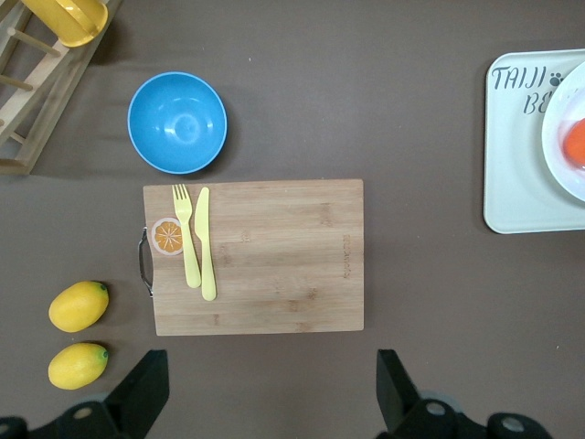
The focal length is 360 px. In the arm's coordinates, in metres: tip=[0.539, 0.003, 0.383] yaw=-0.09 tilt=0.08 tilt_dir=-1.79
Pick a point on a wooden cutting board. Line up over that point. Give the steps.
Wooden cutting board: pixel (287, 238)
Where the gripper would land: (291, 223)
Error right in the picture ~ -0.006 m
Error up in the picture ~ -0.023 m
Picture right, in the arm's axes = (cos(yaw), sin(yaw)) = (cos(-0.09), sin(-0.09)) = (0.996, -0.090)
Picture up, in the arm's axes = (-sin(yaw), cos(yaw)) = (0.090, 0.996)
Move = error right * picture right + error up * picture up = -0.006 * (0.996, -0.090) + (-0.023) * (0.090, 0.996) = (-0.008, -0.022) m
New position = tip + move = (0.539, 0.003) + (-0.008, -0.022) = (0.531, -0.019) m
Distance to move = sqrt((-0.008)**2 + (-0.022)**2) = 0.023 m
Lined up before the move (within 0.02 m)? 0.023 >= 0.02, so no
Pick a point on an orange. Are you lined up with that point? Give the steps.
Orange: pixel (167, 240)
Where the gripper would land: (291, 223)
Error right in the picture ~ -0.188 m
Error up in the picture ~ -0.021 m
Picture right, in the arm's axes = (cos(yaw), sin(yaw)) = (cos(-0.09), sin(-0.09)) = (0.996, -0.090)
Picture up, in the arm's axes = (-sin(yaw), cos(yaw)) = (0.090, 0.996)
Move = error right * picture right + error up * picture up = -0.188 * (0.996, -0.090) + (-0.021) * (0.090, 0.996) = (-0.189, -0.004) m
New position = tip + move = (0.539, 0.003) + (-0.189, -0.004) = (0.350, -0.001) m
Distance to move = sqrt((-0.189)**2 + (-0.004)**2) = 0.189 m
Lined up (within 0.02 m)? 0.189 >= 0.02, so no
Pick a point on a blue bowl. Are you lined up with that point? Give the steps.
Blue bowl: pixel (177, 119)
Where the gripper would land: (291, 223)
Error right in the picture ~ -0.162 m
Error up in the picture ~ 0.157 m
Picture right, in the arm's axes = (cos(yaw), sin(yaw)) = (cos(-0.09), sin(-0.09)) = (0.996, -0.090)
Picture up, in the arm's axes = (-sin(yaw), cos(yaw)) = (0.090, 0.996)
Move = error right * picture right + error up * picture up = -0.162 * (0.996, -0.090) + 0.157 * (0.090, 0.996) = (-0.147, 0.171) m
New position = tip + move = (0.539, 0.003) + (-0.147, 0.171) = (0.392, 0.174) m
Distance to move = sqrt((-0.147)**2 + 0.171**2) = 0.225 m
Lined up (within 0.02 m)? 0.225 >= 0.02, so no
